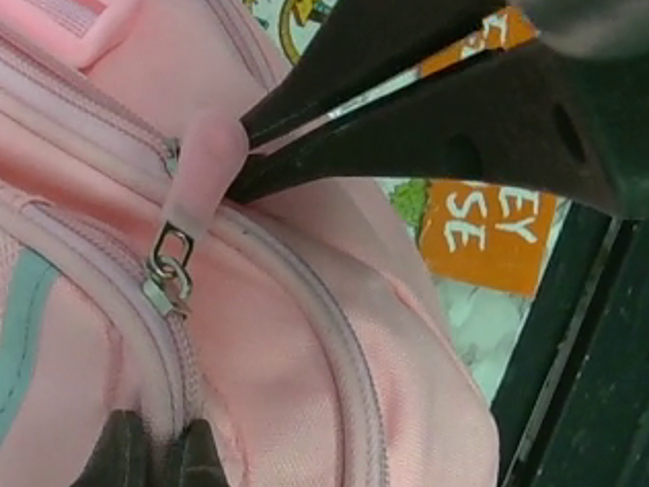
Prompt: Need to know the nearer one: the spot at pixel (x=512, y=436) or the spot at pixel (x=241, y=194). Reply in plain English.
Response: The spot at pixel (x=241, y=194) sits closer.

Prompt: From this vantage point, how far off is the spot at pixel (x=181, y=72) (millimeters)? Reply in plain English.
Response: Around 196 mm.

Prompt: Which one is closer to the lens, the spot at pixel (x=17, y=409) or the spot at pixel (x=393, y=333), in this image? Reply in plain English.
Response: That would be the spot at pixel (x=17, y=409).

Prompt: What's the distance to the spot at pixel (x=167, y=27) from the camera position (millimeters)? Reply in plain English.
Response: 203 mm.

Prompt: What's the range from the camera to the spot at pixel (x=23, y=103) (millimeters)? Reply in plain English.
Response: The camera is 162 mm from the spot at pixel (x=23, y=103).

